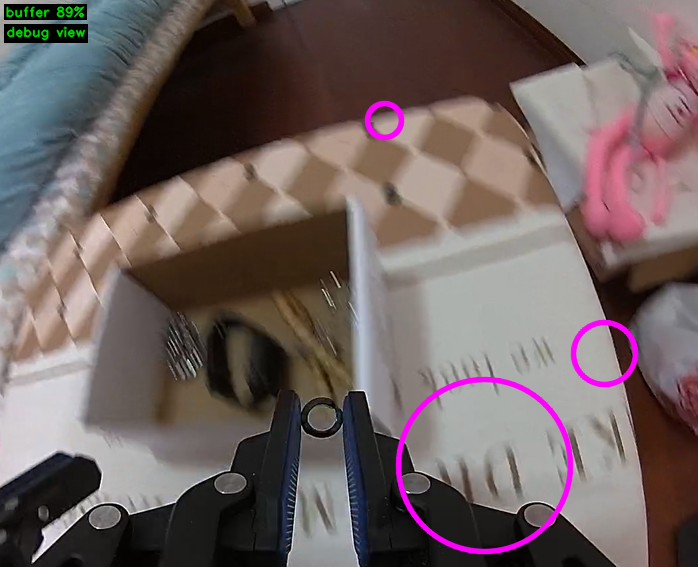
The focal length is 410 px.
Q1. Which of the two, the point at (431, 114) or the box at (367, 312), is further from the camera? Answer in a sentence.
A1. The point at (431, 114) is the farther one.

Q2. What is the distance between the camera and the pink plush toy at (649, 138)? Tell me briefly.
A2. Roughly 52.5 cm.

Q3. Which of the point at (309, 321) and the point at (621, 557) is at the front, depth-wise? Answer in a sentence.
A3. That would be the point at (621, 557).

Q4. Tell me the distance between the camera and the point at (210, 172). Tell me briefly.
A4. About 40.2 cm.

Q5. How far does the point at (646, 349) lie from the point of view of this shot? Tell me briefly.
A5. Roughly 52.3 cm.

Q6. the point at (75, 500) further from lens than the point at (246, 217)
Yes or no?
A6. no

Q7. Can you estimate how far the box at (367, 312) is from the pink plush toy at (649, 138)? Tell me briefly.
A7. Looks like 65.8 cm.

